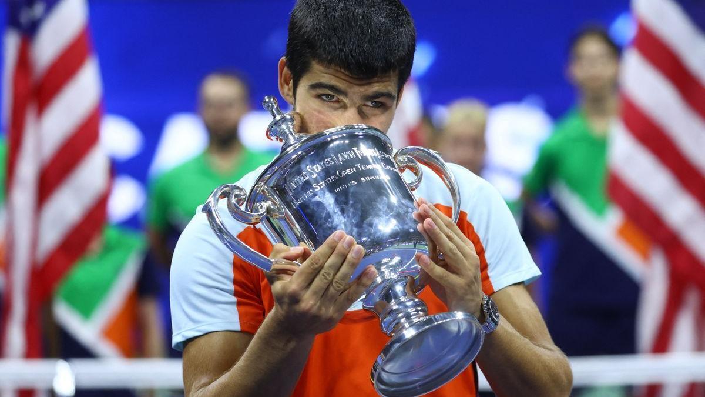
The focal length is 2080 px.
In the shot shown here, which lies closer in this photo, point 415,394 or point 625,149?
point 415,394

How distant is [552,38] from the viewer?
1298 centimetres

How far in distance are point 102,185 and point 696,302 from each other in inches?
112

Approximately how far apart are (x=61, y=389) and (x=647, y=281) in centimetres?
348

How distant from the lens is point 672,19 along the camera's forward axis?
30.8 feet

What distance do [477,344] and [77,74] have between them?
641cm

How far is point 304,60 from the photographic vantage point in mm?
3988

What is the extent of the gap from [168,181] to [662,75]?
2.92 metres

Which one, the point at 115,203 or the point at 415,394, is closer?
the point at 415,394

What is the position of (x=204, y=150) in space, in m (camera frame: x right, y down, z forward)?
(-0.81, -0.26, 11.30)

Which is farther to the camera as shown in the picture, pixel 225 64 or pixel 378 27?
pixel 225 64

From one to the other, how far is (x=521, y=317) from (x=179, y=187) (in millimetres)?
7009

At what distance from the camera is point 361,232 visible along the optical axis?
11.0ft

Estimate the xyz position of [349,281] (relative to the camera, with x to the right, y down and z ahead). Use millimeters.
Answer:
(-4, 133, 3328)

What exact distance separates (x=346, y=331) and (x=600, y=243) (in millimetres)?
6513

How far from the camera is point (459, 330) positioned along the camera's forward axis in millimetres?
3367

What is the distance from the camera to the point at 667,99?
31.0ft

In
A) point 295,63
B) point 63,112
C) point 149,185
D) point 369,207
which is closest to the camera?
point 369,207

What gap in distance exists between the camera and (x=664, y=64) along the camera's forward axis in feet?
31.1

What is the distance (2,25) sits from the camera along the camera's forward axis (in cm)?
1305

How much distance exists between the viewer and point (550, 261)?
12789 millimetres

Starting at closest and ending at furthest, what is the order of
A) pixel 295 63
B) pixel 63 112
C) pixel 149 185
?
pixel 295 63 → pixel 63 112 → pixel 149 185

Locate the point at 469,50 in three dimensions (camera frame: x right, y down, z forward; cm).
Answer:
(73, -93, 1303)
